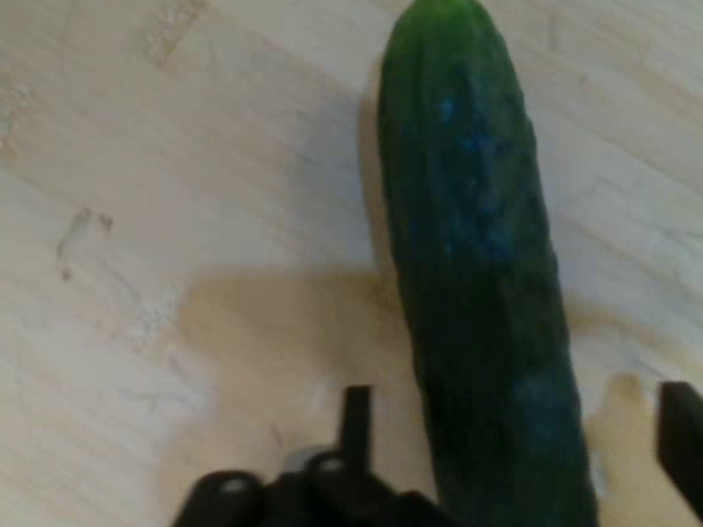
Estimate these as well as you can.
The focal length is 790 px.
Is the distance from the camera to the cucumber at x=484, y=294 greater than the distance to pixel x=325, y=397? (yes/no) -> No
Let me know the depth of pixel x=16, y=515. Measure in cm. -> About 23.1 centimeters.
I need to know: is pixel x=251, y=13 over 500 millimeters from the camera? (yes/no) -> No
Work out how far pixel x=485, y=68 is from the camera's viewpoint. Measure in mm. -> I'd say 181 millimeters.
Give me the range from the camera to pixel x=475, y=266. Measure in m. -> About 0.180 meters.
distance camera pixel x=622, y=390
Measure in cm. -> Maybe 21.4 centimeters.
